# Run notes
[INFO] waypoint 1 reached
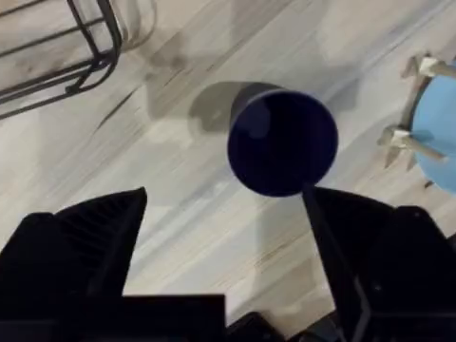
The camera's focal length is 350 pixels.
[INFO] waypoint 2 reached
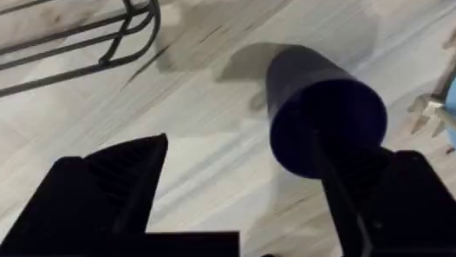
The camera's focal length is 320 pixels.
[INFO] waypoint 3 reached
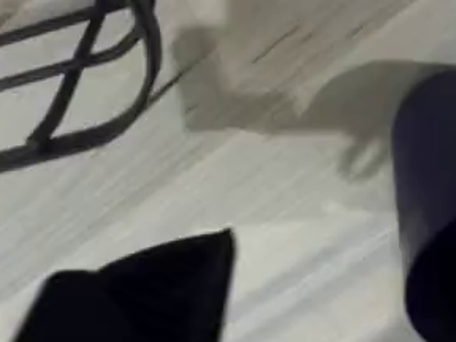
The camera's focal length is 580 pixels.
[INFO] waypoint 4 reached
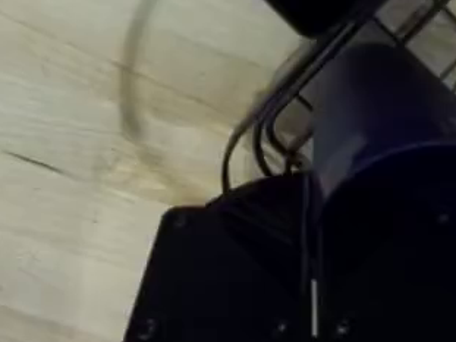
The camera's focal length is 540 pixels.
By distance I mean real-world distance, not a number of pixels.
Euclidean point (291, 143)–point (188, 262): 6.3 in
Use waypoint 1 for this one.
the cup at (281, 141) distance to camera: 12.3 in
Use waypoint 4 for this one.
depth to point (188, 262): 5.8 in
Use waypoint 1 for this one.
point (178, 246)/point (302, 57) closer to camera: Point (302, 57)
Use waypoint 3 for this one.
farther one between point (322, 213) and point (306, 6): Point (322, 213)
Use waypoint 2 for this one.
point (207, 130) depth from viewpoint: 12.6 in
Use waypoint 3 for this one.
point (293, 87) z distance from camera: 9.7 in
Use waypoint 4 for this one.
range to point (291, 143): 11.6 in
